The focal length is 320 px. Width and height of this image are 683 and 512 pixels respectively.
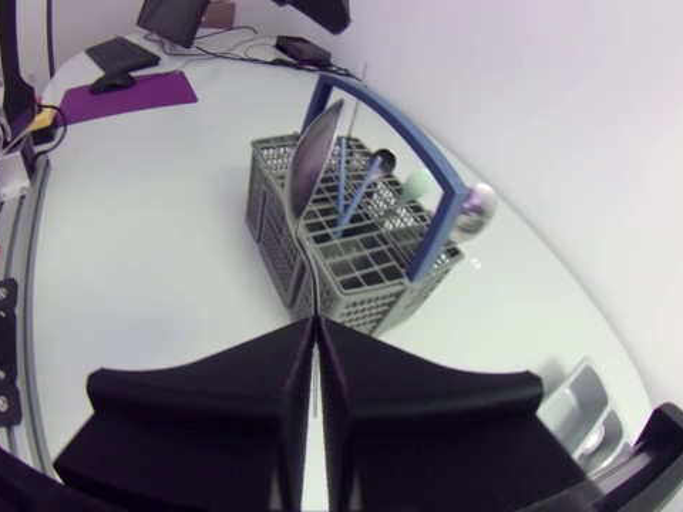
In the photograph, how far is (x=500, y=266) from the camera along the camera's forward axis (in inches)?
20.22

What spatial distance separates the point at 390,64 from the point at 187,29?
628 mm

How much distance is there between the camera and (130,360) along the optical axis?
25.5cm

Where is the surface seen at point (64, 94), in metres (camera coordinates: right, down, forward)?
(-0.707, -0.410, 0.521)

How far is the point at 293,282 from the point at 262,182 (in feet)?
0.375

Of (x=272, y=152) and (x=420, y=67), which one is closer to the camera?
(x=272, y=152)

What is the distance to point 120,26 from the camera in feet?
5.184

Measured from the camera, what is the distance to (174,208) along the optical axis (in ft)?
1.305

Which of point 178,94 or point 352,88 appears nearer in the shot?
point 352,88

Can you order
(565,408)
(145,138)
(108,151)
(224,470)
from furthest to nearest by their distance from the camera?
(145,138), (108,151), (565,408), (224,470)

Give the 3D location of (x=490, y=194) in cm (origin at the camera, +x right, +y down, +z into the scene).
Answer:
(11.5, -4.6, 22.7)

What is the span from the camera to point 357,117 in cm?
75.5

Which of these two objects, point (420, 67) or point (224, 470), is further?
point (420, 67)

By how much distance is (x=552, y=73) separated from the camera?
49.7 cm

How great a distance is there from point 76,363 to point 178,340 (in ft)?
0.386

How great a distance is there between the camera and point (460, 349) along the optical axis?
37.8 centimetres

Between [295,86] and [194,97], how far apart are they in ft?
0.991

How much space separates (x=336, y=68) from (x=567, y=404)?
1118 mm

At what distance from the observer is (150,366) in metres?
0.260

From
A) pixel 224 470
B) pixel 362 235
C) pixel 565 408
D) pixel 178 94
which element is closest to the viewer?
pixel 224 470

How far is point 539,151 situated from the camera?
591mm

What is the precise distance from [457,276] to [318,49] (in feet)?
3.181

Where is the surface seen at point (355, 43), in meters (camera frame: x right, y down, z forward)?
(0.058, -0.730, 0.941)
